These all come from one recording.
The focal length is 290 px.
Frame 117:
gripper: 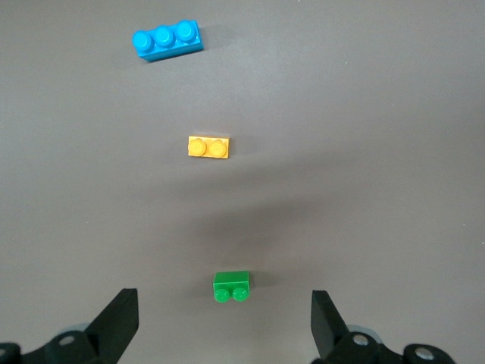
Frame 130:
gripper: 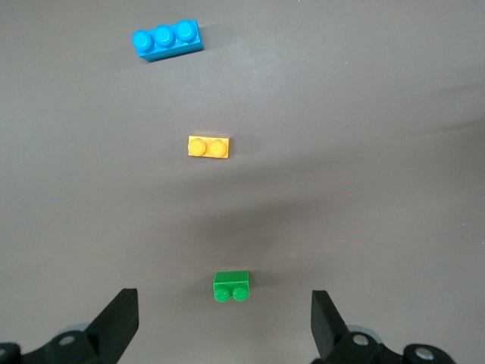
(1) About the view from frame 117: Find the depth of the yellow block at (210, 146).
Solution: around 46.0 centimetres
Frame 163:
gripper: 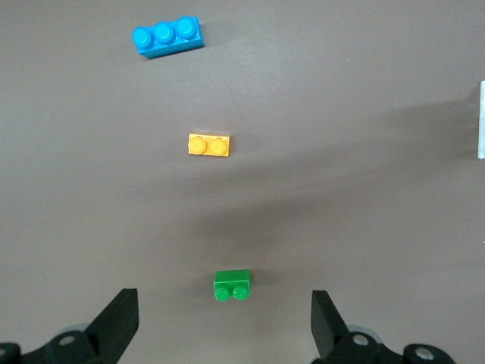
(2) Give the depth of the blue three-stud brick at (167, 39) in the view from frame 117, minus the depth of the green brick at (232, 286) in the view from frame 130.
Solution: -10.6 centimetres
